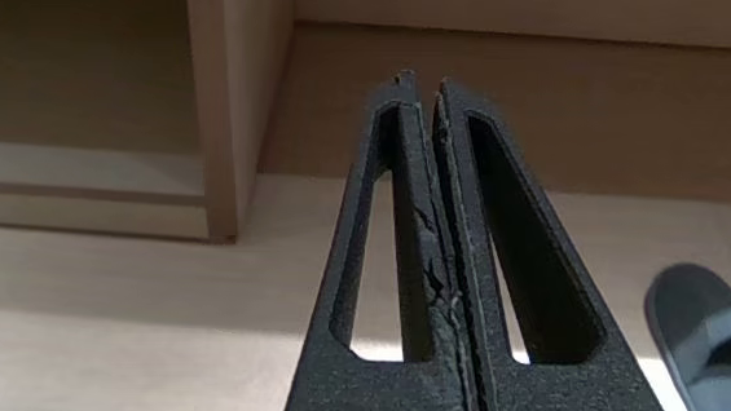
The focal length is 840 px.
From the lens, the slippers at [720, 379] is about 894 millimetres away.
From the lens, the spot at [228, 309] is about 961 millimetres away.
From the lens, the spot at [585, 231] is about 1065 millimetres away.
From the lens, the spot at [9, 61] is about 1175 millimetres away.
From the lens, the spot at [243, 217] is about 1041 millimetres away.
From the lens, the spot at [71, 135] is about 1059 millimetres away.
